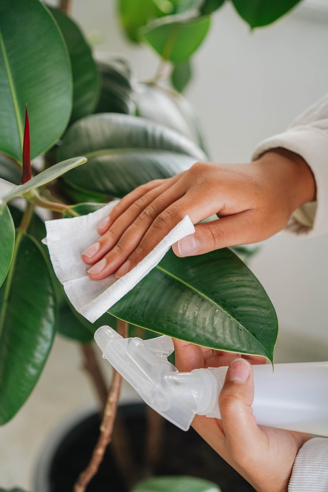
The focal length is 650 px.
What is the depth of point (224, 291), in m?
0.46
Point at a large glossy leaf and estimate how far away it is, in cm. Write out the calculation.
Pixel: (204, 303)
Edges: (132, 290), (275, 319)
Apparent size = sqrt((275 - 132)^2 + (319 - 290)^2) = 146 px
Actual size: about 10.3 cm
Depth = focal length * actual size / apparent size = 650 * 10.3 / 146 = 45.9 cm
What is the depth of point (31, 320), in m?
0.56
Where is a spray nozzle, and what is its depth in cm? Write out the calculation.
Pixel: (155, 374)
Edges: (98, 328), (199, 410)
Apparent size = sqrt((199 - 98)^2 + (410 - 328)^2) = 130 px
Actual size: about 8.9 cm
Depth = focal length * actual size / apparent size = 650 * 8.9 / 130 = 44.5 cm
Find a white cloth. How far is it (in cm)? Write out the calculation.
Pixel: (75, 268)
Edges: (53, 265), (193, 231)
Apparent size = sqrt((193 - 53)^2 + (265 - 231)^2) = 144 px
Actual size: about 11.0 cm
Depth = focal length * actual size / apparent size = 650 * 11.0 / 144 = 49.7 cm
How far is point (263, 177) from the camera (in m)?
0.53
